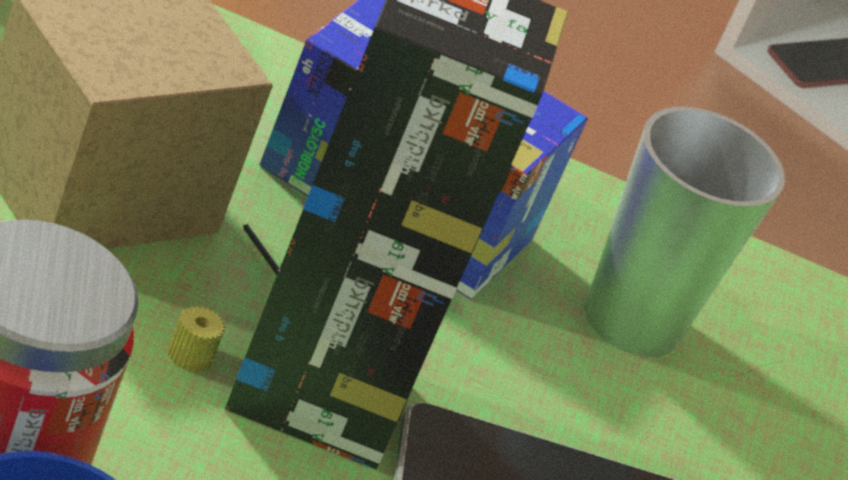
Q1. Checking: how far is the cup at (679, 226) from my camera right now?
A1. about 4.5 ft

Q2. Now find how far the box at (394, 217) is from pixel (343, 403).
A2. about 0.3 ft

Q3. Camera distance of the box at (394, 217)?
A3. about 4.0 ft

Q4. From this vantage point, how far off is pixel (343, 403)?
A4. about 4.2 ft

